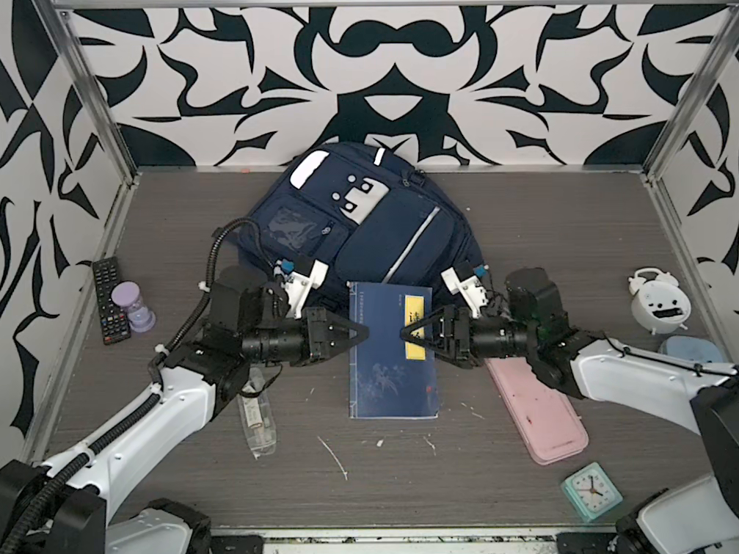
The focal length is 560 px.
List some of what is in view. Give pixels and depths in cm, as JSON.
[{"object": "green square alarm clock", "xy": [594, 494], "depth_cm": 79.8}, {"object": "small purple bottle", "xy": [126, 294], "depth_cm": 92.3}, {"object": "black remote control", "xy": [114, 319], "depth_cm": 98.4}]
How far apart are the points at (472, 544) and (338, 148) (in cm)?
77.5
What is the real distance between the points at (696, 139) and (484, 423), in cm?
74.8
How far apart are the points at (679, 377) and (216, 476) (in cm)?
64.8
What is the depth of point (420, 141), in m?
1.240
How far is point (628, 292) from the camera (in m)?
1.018
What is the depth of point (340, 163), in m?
1.159
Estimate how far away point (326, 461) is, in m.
0.852
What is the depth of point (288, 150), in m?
1.242
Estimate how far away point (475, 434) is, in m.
0.879
